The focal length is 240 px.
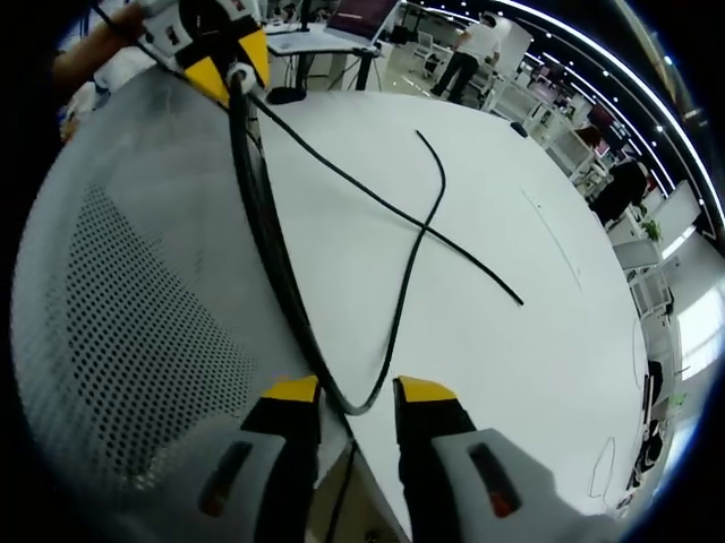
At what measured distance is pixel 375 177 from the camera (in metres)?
0.370

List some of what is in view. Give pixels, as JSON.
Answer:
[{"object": "cable", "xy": [273, 238]}]

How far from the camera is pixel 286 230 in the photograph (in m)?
0.291

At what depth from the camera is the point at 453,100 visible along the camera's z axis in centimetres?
290.9

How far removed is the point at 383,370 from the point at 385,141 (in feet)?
1.367

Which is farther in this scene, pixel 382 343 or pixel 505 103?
pixel 505 103

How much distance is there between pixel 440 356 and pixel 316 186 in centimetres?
28.9

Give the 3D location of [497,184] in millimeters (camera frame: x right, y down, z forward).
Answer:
(312, -207, 461)

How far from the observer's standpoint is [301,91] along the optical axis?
45.7 centimetres

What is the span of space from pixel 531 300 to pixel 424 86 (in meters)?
4.210

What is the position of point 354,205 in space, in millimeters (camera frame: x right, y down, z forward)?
(-12, -99, 332)

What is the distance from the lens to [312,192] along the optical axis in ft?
1.075

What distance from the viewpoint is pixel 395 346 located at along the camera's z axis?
10.01 inches

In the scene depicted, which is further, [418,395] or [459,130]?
[459,130]

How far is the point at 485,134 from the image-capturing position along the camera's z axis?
607mm

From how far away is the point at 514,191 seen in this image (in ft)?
1.552

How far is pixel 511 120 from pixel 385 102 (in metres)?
2.522

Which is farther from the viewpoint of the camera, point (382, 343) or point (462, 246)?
point (462, 246)
